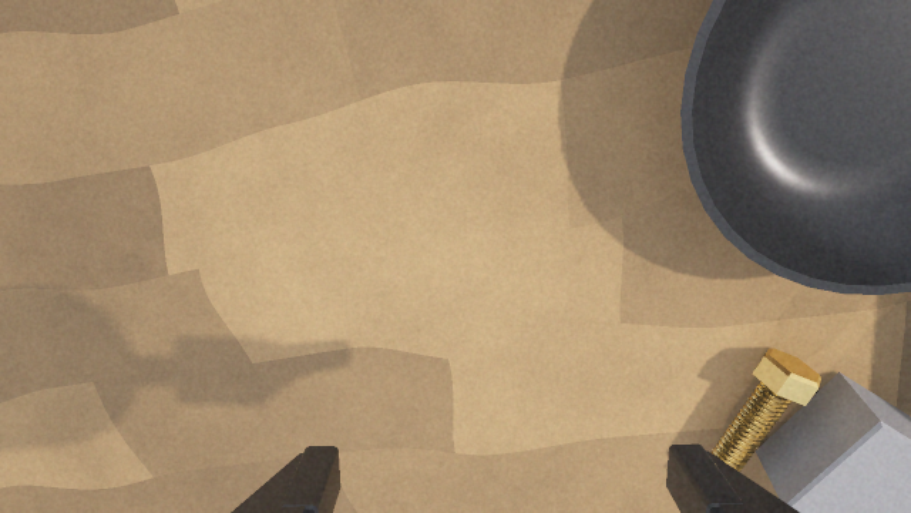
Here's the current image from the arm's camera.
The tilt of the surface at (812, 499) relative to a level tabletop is 1°.
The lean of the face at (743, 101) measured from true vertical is 64°.
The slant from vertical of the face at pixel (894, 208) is 52°.
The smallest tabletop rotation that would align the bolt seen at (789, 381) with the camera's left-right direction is 69°.
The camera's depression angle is 67°.
